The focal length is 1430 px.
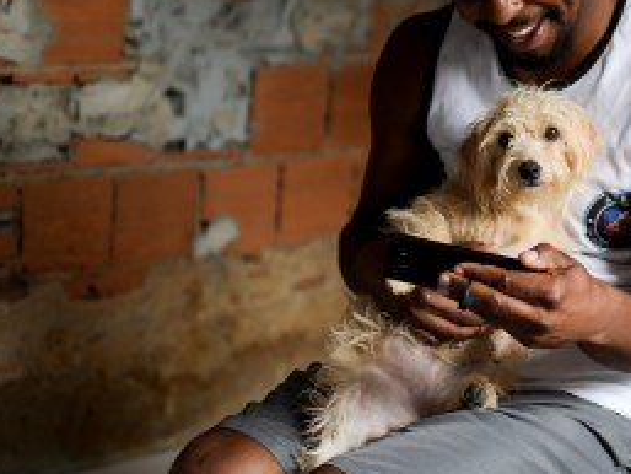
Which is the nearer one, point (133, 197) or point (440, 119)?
point (440, 119)

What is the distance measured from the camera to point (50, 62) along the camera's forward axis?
2.73m

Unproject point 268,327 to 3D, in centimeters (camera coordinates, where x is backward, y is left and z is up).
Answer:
(-316, 10, -20)

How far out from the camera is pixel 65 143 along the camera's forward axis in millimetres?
2786

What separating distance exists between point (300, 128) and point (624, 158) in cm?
132

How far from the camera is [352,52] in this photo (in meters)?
3.09

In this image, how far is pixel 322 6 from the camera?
9.91 ft

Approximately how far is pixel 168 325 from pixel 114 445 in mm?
272

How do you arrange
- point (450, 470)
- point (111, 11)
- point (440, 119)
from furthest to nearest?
point (111, 11), point (440, 119), point (450, 470)

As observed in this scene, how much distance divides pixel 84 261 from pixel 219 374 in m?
0.43

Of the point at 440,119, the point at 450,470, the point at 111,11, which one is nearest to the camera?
the point at 450,470

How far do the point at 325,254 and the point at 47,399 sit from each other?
26.5 inches

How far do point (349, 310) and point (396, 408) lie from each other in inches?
6.2

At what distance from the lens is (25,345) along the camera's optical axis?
9.39 ft

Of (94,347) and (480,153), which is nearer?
(480,153)

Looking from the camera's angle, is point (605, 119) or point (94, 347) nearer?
point (605, 119)

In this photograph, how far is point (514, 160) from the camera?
1737 millimetres

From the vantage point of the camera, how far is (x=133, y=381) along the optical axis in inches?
119

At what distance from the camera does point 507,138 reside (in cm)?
177

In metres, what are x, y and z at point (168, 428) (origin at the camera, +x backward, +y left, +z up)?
(-3.09, 0.31, -0.40)

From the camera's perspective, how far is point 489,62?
196cm

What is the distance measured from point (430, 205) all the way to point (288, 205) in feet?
4.07

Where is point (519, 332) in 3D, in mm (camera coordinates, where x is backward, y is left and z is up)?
(-1624, -233, -110)
